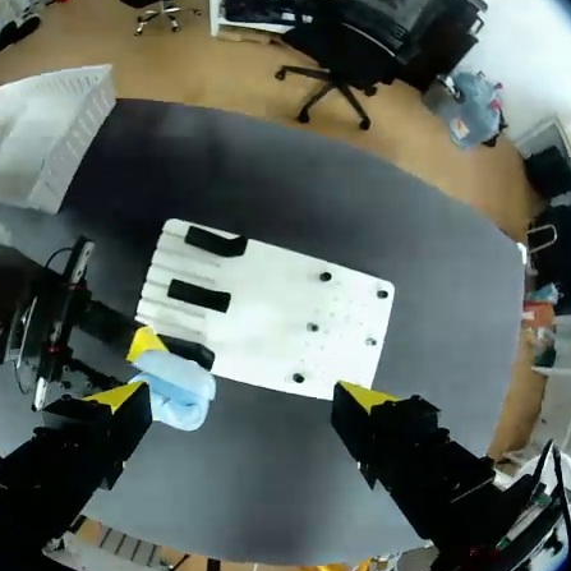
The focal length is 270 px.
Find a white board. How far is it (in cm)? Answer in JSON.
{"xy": [295, 332], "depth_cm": 30.3}
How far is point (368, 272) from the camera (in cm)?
32.0
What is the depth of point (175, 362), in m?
0.137
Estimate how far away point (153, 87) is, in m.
1.149
